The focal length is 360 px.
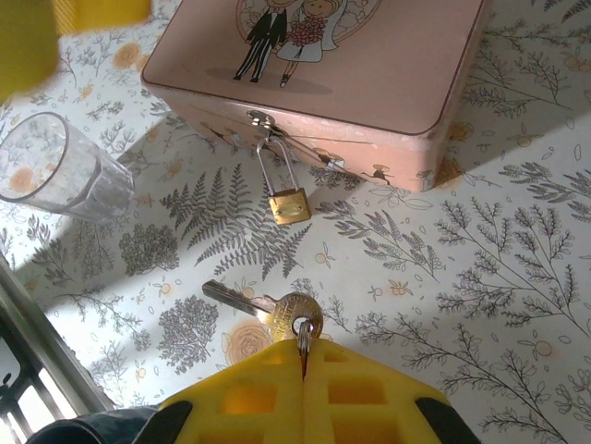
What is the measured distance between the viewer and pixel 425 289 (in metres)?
0.259

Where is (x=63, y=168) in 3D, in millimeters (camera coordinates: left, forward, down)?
(189, 287, -43)

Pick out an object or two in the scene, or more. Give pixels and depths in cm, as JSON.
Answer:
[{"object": "padlock", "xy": [289, 205], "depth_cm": 29.1}]

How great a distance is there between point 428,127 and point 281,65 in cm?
11.4

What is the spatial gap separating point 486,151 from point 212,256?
0.241 meters

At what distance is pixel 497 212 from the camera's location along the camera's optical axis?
261 millimetres

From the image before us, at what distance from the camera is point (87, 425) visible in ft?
0.689

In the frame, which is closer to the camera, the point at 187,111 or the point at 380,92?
the point at 380,92

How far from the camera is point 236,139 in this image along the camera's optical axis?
328 mm

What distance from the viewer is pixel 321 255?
29.0 cm

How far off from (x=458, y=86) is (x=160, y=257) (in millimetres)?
280

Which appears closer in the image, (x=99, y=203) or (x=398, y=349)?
(x=398, y=349)

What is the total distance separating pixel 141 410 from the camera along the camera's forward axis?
25.4cm

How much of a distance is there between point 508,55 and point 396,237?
0.593 ft

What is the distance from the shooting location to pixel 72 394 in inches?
12.52

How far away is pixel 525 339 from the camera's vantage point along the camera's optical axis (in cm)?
23.1

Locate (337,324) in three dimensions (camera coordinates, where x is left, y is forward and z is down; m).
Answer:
(-0.029, 0.269, 0.076)

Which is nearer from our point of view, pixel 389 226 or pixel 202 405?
pixel 202 405
